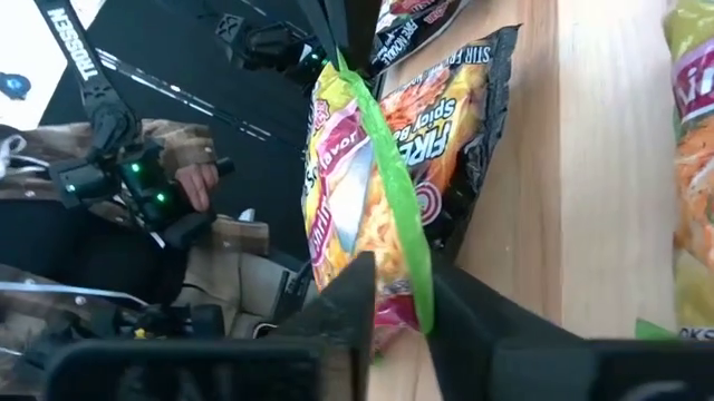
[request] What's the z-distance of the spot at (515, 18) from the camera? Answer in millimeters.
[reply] It's roughly 216 millimeters from the lens.
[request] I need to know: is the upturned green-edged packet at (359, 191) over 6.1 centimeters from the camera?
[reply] Yes.
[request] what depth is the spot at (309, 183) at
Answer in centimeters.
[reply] I'd estimate 14.5 centimeters.
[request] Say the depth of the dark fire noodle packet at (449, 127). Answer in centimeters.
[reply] 17.5 centimeters or so.
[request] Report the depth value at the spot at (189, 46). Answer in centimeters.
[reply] The camera is 197.0 centimeters from the spot at (189, 46).
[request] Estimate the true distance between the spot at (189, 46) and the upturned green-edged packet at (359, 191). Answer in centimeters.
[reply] 224.9 centimeters
